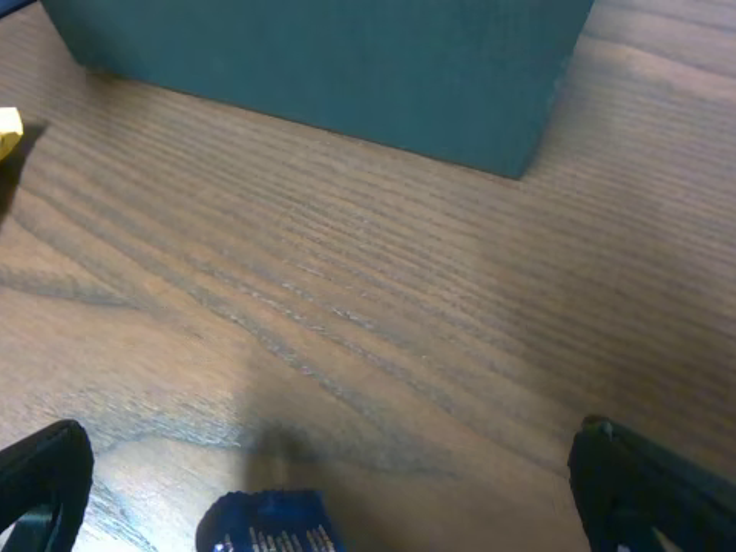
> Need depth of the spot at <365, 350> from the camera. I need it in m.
roughly 0.159 m
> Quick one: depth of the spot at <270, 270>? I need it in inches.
roughly 6.7 in
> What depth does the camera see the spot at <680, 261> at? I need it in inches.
roughly 6.9 in
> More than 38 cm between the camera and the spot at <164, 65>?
nope
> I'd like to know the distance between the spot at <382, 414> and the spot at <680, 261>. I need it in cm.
roughly 11.4 cm
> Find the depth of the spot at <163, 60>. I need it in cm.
roughly 19.5 cm
